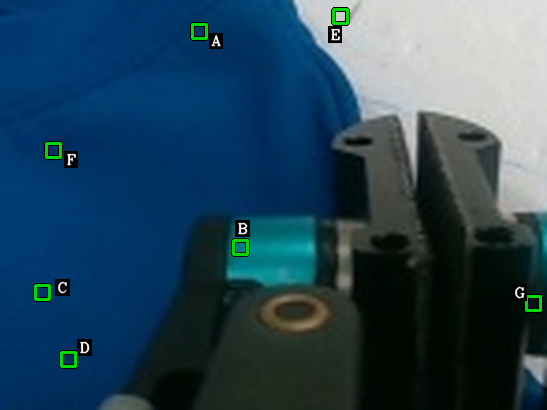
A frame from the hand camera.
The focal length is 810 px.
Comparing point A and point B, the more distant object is point A.
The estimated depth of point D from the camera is 4 in.
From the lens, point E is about 5 in away.
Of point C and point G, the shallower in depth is point G.
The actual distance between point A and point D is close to 2 in.
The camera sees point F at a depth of 5 in.
